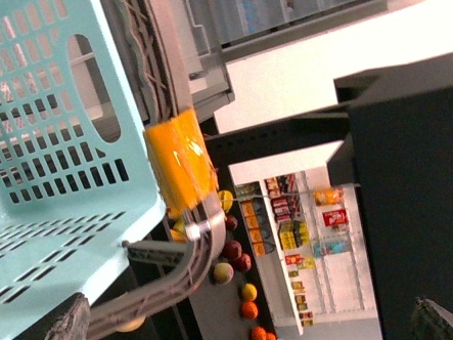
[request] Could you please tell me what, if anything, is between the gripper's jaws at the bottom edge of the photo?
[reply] Nothing that can be seen.
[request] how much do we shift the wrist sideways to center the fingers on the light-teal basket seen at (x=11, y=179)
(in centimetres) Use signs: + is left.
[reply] 23.0
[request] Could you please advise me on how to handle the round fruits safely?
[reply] Grip each fruit gently and set it down softly so that it doesn't bruise.
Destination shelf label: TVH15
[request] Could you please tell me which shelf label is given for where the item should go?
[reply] The item should go to the shelf labelled TVH15.
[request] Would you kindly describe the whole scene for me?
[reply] The view is tilted and looks like a shop or a shop-like setup, with a light-teal plastic basket on the left. Round fruits in red, orange and yellow lie on a dark surface near the middle. Beyond them, white shelves hold colourful packaged goods, and a large black object fills much of the right side.
